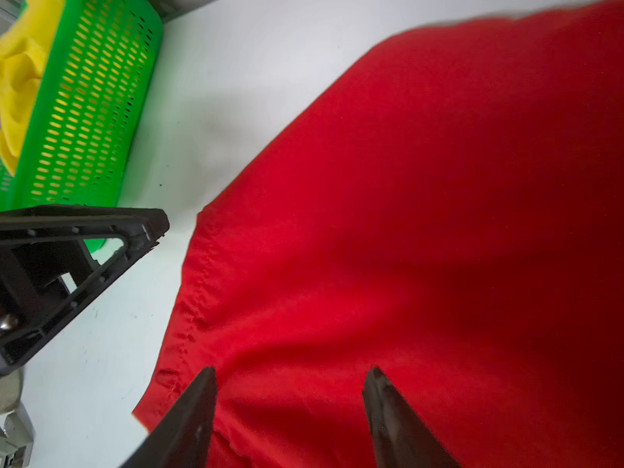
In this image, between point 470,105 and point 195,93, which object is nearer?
point 470,105

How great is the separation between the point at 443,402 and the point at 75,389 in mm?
405

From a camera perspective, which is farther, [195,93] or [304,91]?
[195,93]

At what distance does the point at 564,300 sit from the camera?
118mm

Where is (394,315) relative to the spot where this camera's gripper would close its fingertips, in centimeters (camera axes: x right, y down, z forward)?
(5.2, -0.9, 4.9)

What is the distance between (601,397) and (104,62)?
433 mm

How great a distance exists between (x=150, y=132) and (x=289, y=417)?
1.060 ft

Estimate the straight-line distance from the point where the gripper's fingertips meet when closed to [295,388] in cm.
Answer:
7.8

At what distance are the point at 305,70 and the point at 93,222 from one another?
17.4 cm

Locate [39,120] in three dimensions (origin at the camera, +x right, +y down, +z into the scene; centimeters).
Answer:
(-25.6, -9.9, 22.3)

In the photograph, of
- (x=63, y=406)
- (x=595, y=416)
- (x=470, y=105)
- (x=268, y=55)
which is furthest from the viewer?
(x=63, y=406)

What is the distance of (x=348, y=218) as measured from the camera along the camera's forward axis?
0.162 m

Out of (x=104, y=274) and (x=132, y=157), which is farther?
(x=132, y=157)

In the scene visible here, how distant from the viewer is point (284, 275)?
17.6 centimetres

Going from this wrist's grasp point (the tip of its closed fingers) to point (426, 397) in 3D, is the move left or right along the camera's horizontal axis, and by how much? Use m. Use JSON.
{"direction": "right", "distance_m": 0.063}

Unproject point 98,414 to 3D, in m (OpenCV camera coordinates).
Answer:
(-0.231, 0.183, 0.267)

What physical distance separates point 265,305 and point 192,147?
17.6 cm

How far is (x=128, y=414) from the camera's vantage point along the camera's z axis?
0.802ft

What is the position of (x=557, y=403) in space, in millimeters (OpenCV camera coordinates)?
(96, 63, 113)

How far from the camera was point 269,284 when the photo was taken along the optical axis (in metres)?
0.181

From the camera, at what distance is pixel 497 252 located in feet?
0.427

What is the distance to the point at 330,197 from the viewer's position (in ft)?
0.549

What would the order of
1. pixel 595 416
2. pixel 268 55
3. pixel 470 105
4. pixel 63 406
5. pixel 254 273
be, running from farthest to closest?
pixel 63 406, pixel 268 55, pixel 254 273, pixel 470 105, pixel 595 416

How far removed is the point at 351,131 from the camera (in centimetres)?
16.5

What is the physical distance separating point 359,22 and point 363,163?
10.3 centimetres

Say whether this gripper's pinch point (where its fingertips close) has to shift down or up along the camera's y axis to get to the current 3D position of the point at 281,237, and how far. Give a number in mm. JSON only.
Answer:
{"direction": "up", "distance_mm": 47}

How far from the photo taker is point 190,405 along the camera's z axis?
0.235 feet
